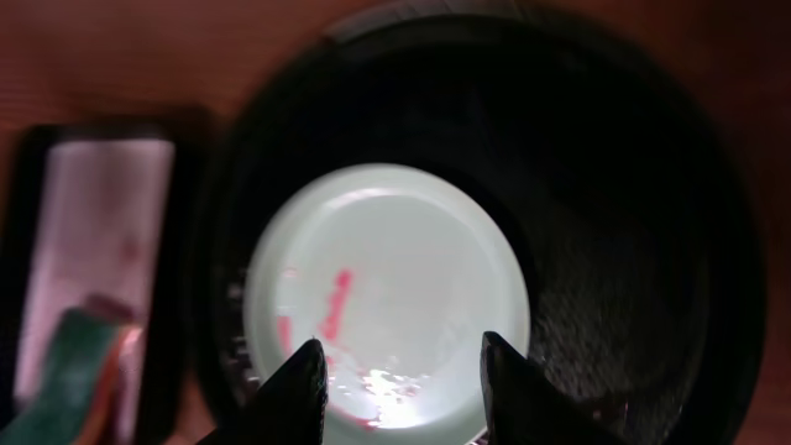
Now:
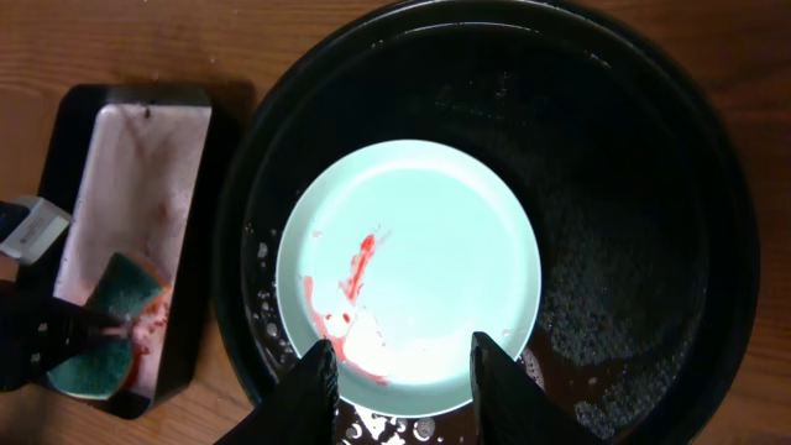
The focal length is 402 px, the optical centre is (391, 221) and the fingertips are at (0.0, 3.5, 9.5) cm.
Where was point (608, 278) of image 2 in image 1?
[602, 305]
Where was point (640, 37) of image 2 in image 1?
[619, 39]
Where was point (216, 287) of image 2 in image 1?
[189, 331]
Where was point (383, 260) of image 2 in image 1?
[361, 296]
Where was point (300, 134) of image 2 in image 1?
[265, 162]
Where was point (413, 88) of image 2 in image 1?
[377, 109]
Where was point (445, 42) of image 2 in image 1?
[410, 62]
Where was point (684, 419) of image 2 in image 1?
out of view
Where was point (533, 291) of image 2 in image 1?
[521, 321]
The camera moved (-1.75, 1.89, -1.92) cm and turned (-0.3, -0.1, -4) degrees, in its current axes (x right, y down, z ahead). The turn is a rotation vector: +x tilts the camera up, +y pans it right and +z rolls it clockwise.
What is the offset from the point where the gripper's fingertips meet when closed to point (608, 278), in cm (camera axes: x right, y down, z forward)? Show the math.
Same point in image 1: (602, 305)
Lens distortion: small
Corrected for the turn = (602, 305) rotated by (0.3, 0.1, 4) degrees = (596, 317)
Parallax in y = 317 - 278 = 39 px
Pixels from centre = 317 - 221 = 96 px
Depth = (focal length * move down - pixels from centre * move ahead) / parallax = (402 * 1.89 - 96 * (-1.92)) / 39 = (759.78 - (-184.32)) / 39 = 944.1 / 39 = 24.2 cm
Right of the camera ~ 13.2 cm
Down from the camera ~ 3.5 cm
Offset = (right, down, depth) - fingertips = (13.2, 3.5, 24.2) - (0.0, 3.5, 9.5) = (13.2, 0.0, 14.7) cm
Between the fingers? no
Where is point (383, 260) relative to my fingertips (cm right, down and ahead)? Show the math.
Same point in image 1: (361, 296)
Lens distortion: small
Corrected for the turn = (361, 296) rotated by (0.3, 0.1, 4) degrees = (357, 292)
Parallax in y = 292 - 260 = 32 px
Pixels from centre = 292 - 221 = 71 px
Depth = (focal length * move down - pixels from centre * move ahead) / parallax = (402 * 1.89 - 71 * (-1.92)) / 32 = (759.78 - (-136.32)) / 32 = 896.1 / 32 = 28.0 cm
Right of the camera = (x - centre x) * depth / focal length = (383 - 391) * 28.0 / 402 = -0.6 cm
Down from the camera = (y - centre y) * depth / focal length = (260 - 221) * 28.0 / 402 = 2.7 cm
Offset = (right, down, depth) - fingertips = (-0.6, 2.7, 28.0) - (0.0, 3.5, 9.5) = (-0.6, -0.8, 18.5) cm
Between the fingers? no
